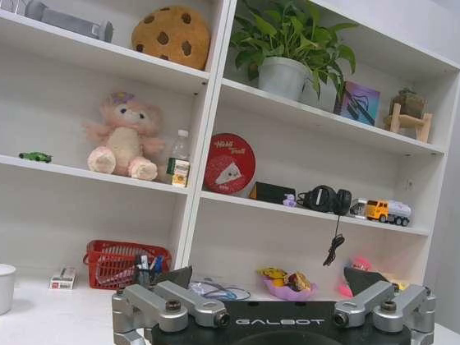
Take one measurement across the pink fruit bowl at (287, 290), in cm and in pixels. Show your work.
Physical size ≈ 17.3 cm
Edge pixels: (268, 289), (313, 293)
Apparent size = √((313 - 268)² + (293 - 289)²) = 45 px
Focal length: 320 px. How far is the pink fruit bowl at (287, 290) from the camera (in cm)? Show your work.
Depth = focal length · physical size / apparent size = 320 · 17.3 / 45 = 123.0 cm
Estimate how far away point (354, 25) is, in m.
1.096
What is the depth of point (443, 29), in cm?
159.6
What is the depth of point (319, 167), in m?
1.386
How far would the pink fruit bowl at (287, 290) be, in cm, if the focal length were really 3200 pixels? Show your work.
Depth = focal length · physical size / apparent size = 3200 · 17.3 / 45 = 1230.2 cm
